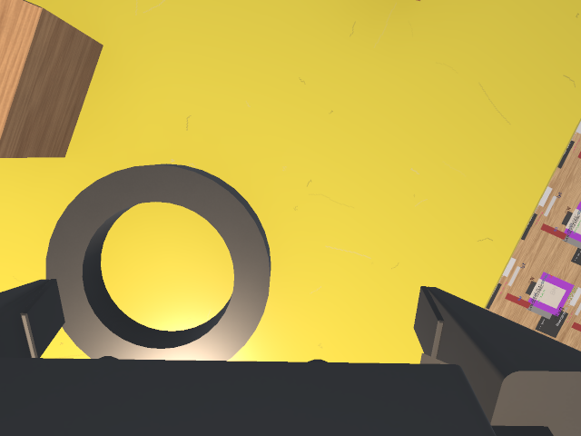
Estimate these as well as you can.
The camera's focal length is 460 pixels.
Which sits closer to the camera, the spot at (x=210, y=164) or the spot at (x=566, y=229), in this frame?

The spot at (x=210, y=164) is in front.

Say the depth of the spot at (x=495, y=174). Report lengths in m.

Roughly 0.252m from the viewpoint.

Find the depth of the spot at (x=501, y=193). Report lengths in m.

The spot at (x=501, y=193) sits about 0.253m away.

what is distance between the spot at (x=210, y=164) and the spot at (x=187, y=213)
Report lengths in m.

Around 0.030m.

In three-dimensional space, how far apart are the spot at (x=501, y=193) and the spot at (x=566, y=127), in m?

Estimated: 0.049m.

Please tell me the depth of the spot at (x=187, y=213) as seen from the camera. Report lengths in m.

Close to 0.251m.

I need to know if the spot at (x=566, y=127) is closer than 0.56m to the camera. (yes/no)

Yes.

